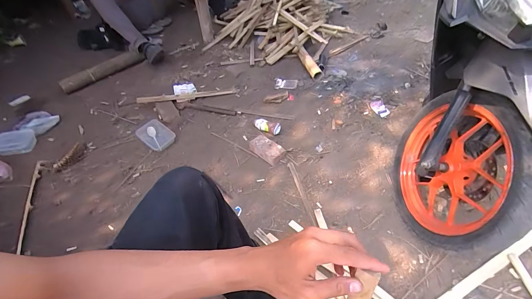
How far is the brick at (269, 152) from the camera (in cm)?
120.4
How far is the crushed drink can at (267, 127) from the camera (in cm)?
129.4
